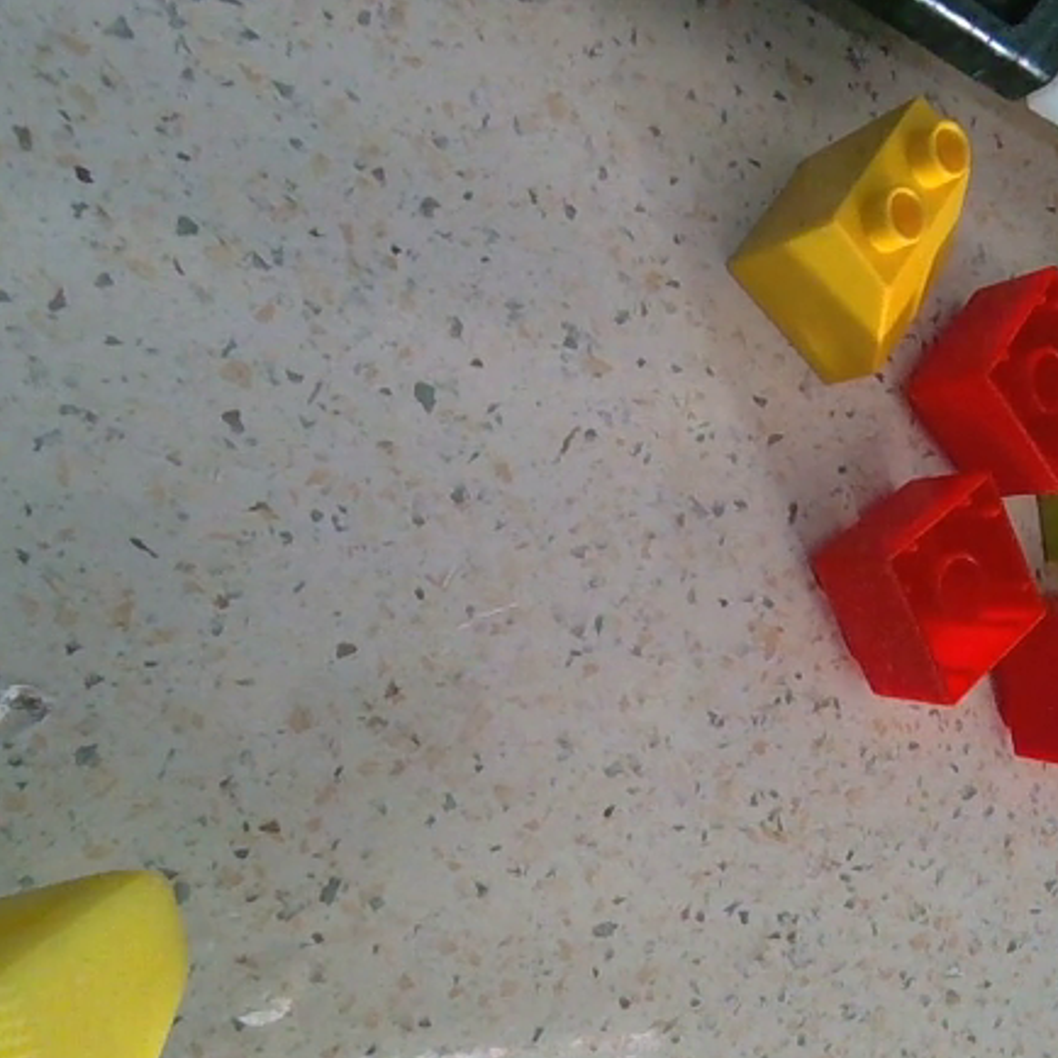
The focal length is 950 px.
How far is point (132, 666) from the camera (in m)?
0.125
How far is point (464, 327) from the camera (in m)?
0.147
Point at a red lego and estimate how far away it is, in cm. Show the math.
Pixel: (932, 591)
Edge pixels: (890, 497), (973, 683)
Span in the image = √((973 − 890)² + (683 − 497)²) = 204 px
Physical span ≈ 3.8 cm
Depth = focal length × physical span ÷ span in the image = 950 × 3.8 ÷ 204 = 17.7 cm
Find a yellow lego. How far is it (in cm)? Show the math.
Pixel: (839, 262)
Edge pixels: (789, 336), (947, 120)
Span in the image = √((947 − 789)² + (336 − 120)²) = 268 px
Physical span ≈ 4.3 cm
Depth = focal length × physical span ÷ span in the image = 950 × 4.3 ÷ 268 = 15.2 cm
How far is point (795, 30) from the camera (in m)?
0.179
